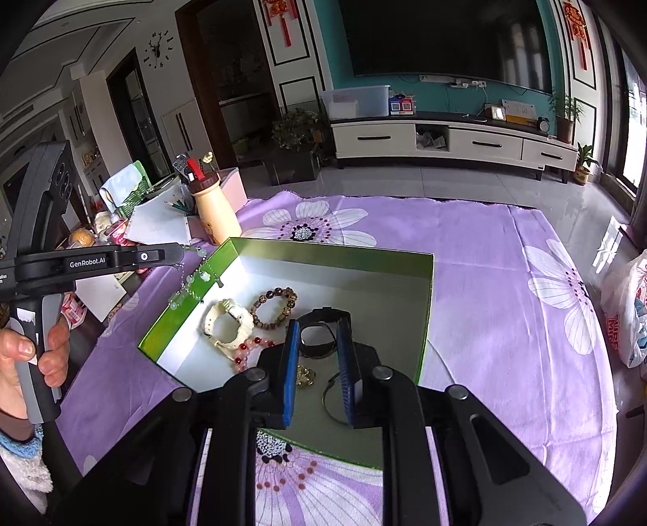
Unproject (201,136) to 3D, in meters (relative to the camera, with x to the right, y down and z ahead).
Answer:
(-1.282, -1.381, 2.233)

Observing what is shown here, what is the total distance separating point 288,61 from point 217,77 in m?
2.093

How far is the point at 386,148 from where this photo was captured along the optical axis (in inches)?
63.14

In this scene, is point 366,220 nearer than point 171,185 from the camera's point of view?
Yes

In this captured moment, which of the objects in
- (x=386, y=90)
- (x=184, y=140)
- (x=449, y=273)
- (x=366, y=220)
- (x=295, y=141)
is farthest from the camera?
(x=184, y=140)

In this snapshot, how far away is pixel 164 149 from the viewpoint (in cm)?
244.7

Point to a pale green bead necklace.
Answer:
(194, 278)

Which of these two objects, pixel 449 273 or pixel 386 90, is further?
pixel 386 90

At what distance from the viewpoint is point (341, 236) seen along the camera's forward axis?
41.7cm

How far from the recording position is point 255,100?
9.669ft

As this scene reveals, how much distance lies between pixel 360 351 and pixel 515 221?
454 mm

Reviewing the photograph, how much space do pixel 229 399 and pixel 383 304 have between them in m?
0.249

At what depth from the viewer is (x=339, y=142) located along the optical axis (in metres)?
1.669

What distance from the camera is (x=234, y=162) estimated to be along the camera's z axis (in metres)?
2.633

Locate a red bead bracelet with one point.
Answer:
[248,350]

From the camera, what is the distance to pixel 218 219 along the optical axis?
17.38 inches

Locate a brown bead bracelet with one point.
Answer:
(275,307)

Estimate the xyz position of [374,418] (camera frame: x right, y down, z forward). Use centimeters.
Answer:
(1.7, 4.9, 6.6)

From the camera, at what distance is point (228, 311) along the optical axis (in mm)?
278

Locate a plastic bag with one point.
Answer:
(626, 311)

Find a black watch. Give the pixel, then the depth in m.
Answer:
(323, 323), 0.285 m

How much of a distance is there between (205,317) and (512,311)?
0.391 metres

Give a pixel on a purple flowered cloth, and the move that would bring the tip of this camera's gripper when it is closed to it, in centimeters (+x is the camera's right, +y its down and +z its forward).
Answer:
(485, 283), offset (22.0, -1.0, 15.0)
